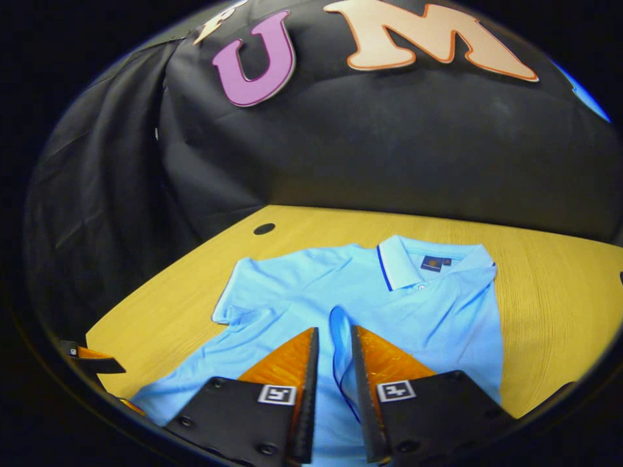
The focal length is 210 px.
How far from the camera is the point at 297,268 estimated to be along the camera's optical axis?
31.0cm

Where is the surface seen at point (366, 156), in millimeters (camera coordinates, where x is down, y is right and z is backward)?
(-163, 99, -351)

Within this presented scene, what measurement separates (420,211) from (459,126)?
0.211m

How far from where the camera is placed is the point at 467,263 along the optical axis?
0.688ft

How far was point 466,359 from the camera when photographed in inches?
4.29

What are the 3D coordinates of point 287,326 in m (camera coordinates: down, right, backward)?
(0.118, -0.029, -0.210)

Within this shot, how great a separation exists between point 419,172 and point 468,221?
6.04 inches

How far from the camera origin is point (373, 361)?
0.083 m

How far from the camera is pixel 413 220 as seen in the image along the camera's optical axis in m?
0.373

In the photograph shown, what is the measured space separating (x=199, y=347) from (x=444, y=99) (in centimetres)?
53.9

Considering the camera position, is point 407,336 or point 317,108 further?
point 317,108

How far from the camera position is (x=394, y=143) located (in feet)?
1.011

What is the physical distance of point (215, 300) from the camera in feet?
0.919

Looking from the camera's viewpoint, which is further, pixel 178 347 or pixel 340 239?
pixel 340 239

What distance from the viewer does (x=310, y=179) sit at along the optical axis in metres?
0.448

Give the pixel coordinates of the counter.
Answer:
[567, 286]

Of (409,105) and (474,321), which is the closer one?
(474,321)

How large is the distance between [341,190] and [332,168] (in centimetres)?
5.7
